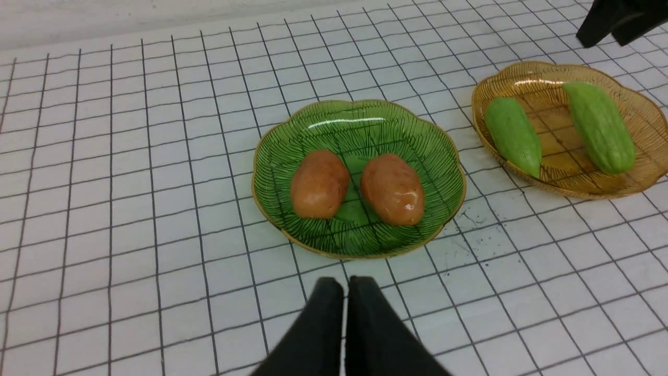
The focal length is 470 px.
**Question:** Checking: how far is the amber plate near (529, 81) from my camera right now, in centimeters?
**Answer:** About 67.8 cm.

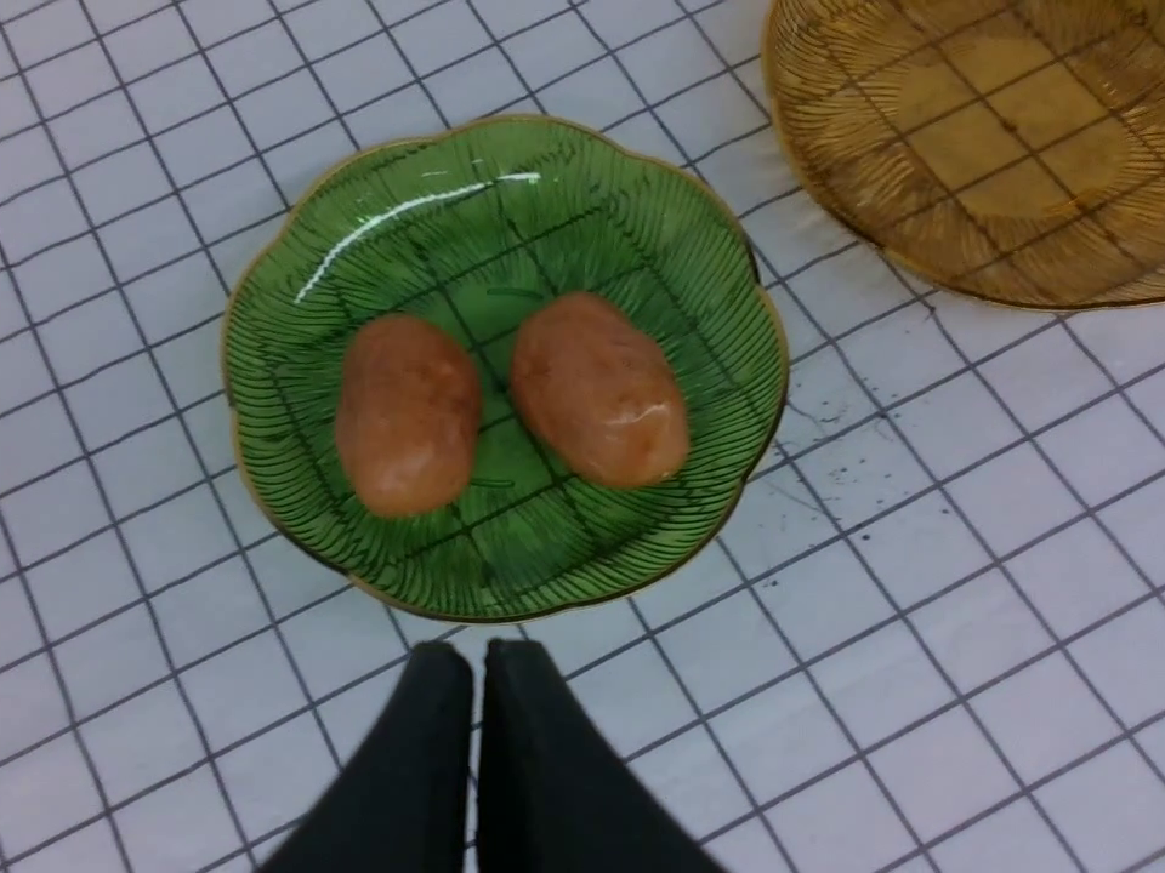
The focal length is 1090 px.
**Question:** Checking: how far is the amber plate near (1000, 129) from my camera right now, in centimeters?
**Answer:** About 54.3 cm.

